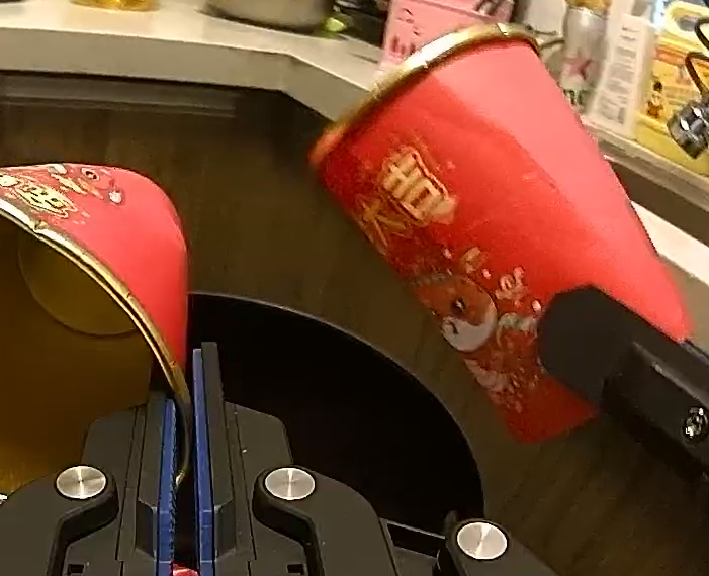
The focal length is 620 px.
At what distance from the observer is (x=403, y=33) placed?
0.766 metres

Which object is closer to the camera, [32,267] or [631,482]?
[32,267]

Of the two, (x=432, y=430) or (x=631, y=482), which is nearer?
(x=432, y=430)

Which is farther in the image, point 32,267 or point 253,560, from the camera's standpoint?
point 32,267

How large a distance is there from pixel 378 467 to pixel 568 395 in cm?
21.7

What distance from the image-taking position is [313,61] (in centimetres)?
69.6

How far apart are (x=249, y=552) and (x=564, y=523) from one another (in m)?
0.408

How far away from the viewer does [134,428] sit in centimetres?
9.3

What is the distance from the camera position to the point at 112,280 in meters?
0.093

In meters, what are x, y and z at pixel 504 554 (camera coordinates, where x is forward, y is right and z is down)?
(0.074, 0.021, 0.034)

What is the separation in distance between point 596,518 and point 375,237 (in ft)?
1.152

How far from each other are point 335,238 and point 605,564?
1.459 ft

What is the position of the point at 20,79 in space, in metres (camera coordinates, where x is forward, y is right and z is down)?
(0.583, -0.364, -0.232)

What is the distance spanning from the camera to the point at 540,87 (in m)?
0.133

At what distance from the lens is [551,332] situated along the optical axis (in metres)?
0.118

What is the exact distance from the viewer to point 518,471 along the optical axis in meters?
0.460

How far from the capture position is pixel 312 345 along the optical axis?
1.112 ft

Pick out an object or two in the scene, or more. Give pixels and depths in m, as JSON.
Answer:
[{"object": "red cup", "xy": [32, 318], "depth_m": 0.149}]
